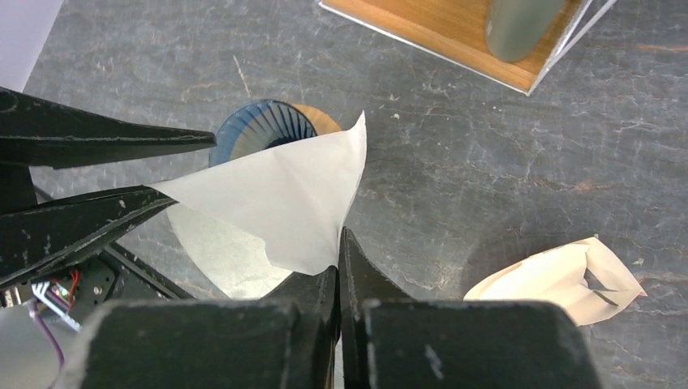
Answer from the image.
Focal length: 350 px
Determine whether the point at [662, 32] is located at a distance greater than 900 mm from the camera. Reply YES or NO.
NO
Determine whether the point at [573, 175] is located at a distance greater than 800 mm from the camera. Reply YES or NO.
NO
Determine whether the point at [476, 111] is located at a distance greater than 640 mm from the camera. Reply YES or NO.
NO
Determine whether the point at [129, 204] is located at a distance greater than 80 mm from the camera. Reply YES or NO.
YES
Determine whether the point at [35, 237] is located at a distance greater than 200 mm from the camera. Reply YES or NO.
NO
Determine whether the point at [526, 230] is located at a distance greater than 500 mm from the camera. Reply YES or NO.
NO
